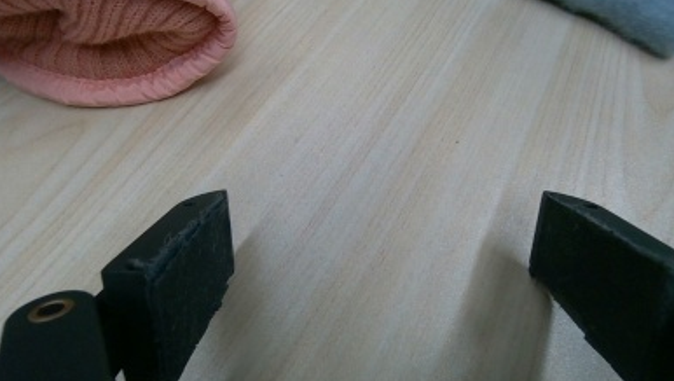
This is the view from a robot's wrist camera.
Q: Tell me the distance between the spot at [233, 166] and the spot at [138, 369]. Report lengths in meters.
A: Around 0.068 meters, point to point.
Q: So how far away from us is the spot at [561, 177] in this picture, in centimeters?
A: 11.5 centimeters or so.
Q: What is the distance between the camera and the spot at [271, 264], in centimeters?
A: It's 10.5 centimeters away.
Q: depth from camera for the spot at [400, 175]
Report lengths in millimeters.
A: Roughly 117 millimeters.
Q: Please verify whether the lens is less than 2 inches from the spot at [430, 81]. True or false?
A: false
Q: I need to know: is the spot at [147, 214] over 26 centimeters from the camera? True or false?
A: false
